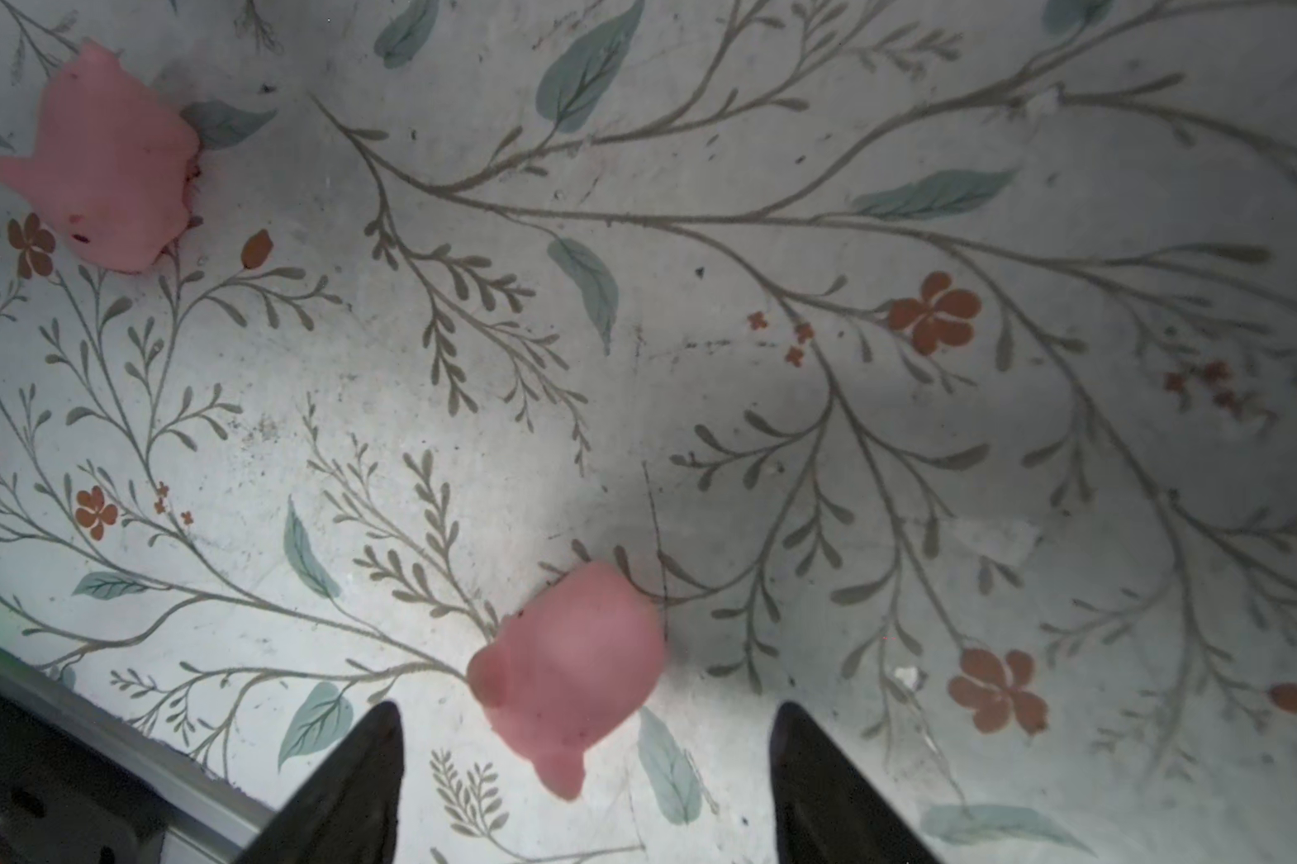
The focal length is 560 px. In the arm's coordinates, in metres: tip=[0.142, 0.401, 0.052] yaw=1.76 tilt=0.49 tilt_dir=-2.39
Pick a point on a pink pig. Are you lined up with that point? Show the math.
Pink pig: at (563, 677)
Going straight down, the gripper lands at: (603, 682)
Error right in the image: about -0.008 m
Error up in the image: about 0.001 m
Image right, in the arm's axes = (cos(yaw), sin(yaw)) = (cos(1.76), sin(1.76)) = (-0.188, 0.982)
Image up, in the arm's axes = (-sin(yaw), cos(yaw)) = (-0.982, -0.188)
Move = error right * image right + error up * image up = -0.008 * (-0.188, 0.982) + 0.001 * (-0.982, -0.188) = (0.001, -0.008) m
Target = tip + move = (0.142, 0.401) + (0.001, -0.008) = (0.143, 0.393) m
Length of the move = sqrt(0.001^2 + (-0.008)^2) = 0.008 m
Lined up (within 0.02 m)? 0.008 < 0.02, so yes
